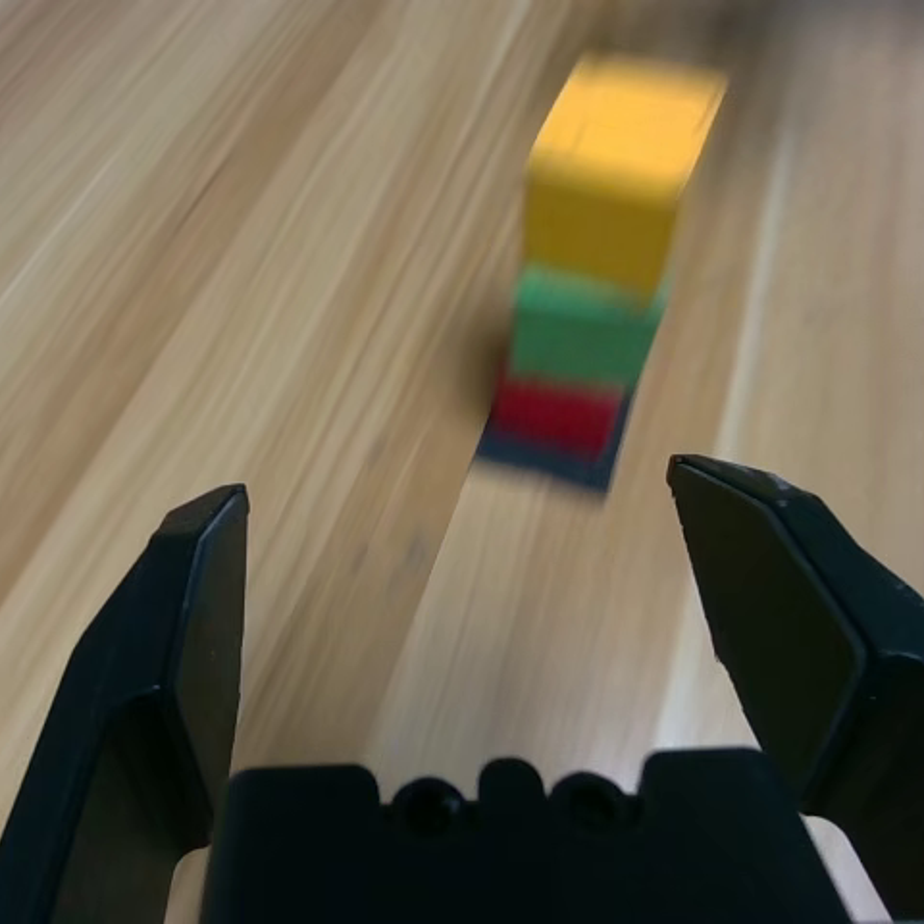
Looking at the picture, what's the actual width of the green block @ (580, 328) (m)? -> 0.040 metres
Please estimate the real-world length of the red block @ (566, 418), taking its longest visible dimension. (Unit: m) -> 0.041 metres
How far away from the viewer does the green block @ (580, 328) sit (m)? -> 0.224 metres
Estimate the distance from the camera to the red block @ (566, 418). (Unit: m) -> 0.262 metres
